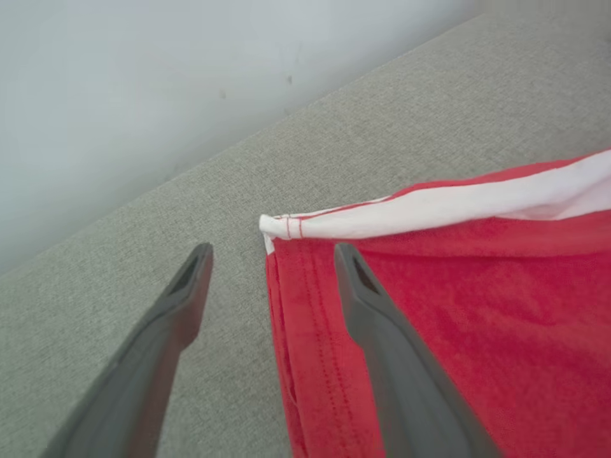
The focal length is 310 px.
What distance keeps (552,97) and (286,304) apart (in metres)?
0.219

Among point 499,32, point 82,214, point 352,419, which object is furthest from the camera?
point 82,214

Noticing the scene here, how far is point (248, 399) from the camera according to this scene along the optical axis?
128 millimetres

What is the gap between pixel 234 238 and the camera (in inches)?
6.69

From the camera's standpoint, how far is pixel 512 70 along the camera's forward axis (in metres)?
0.231

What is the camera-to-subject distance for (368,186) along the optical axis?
0.601 feet

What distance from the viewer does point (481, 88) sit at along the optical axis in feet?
0.732

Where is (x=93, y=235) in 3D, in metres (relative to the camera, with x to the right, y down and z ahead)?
(-0.136, 0.004, 0.186)

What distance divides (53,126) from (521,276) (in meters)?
0.329

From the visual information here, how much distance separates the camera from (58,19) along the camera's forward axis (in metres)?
0.182

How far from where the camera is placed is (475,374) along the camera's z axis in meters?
0.128

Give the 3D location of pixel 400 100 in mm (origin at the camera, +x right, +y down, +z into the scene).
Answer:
(66, -91, 225)

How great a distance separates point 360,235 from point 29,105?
25.9 cm

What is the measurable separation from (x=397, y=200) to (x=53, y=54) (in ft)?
0.824

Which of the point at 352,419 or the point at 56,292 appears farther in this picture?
the point at 56,292

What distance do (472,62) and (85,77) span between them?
0.296m

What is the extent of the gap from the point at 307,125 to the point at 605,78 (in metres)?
0.205

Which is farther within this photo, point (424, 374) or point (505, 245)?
point (505, 245)

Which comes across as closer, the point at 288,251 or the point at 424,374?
the point at 424,374

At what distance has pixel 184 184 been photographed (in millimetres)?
201

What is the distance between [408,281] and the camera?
0.150 metres

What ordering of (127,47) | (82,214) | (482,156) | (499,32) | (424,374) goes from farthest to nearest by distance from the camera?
1. (82,214)
2. (499,32)
3. (127,47)
4. (482,156)
5. (424,374)

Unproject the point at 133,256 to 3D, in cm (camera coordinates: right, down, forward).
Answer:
(-9.9, 1.6, 17.1)
